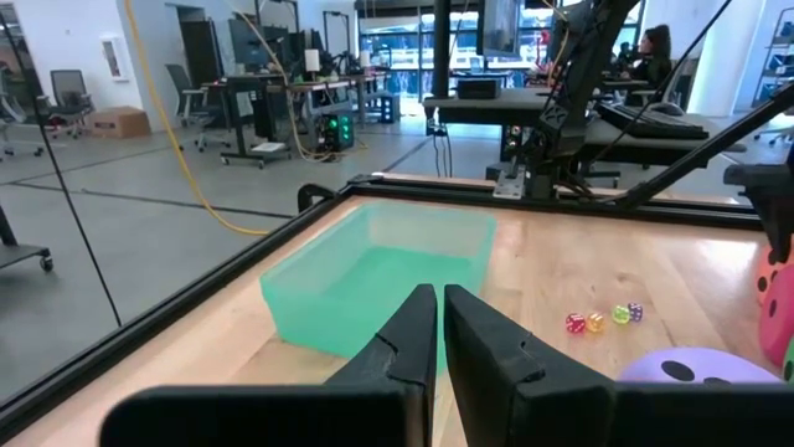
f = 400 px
<question>In which direction and by how much should the end effector translate sideways to align with the red die located at <575, 322> (centimeters)?</question>
<answer>16.4 centimeters to the right.</answer>
<question>Looking down the gripper's axis, how far ahead of the tips is the purple die located at <676, 365> (centimeters)?</question>
<answer>About 10.1 centimeters.</answer>
<question>If I wanted my jaws lined up with the purple die located at <676, 365>, how far would I slide sideways (centimeters)?</question>
<answer>15.6 centimeters to the right.</answer>
<question>how far do I still have to push forward to be even with the red die located at <575, 322>
(in centimeters)</question>
<answer>About 25.0 centimeters.</answer>
